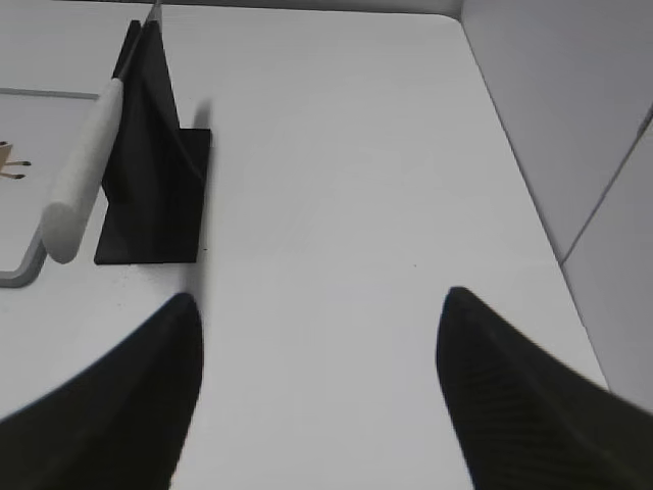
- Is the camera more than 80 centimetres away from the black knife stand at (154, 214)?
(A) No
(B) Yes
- (A)
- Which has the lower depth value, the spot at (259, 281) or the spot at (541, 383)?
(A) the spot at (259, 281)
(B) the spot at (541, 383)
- (B)
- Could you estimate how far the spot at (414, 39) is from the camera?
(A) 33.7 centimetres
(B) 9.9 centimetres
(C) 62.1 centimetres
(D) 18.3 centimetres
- (C)
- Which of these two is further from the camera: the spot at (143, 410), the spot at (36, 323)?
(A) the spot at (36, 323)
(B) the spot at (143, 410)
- (A)
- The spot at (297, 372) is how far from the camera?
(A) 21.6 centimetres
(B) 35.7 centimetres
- (B)
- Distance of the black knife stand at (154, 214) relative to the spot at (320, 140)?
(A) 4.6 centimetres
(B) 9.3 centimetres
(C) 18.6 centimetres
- (C)
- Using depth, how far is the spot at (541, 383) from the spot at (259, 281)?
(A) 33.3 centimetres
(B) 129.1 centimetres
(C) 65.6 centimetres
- (A)
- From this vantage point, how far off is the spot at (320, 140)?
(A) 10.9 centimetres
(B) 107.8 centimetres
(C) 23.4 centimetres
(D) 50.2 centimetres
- (D)
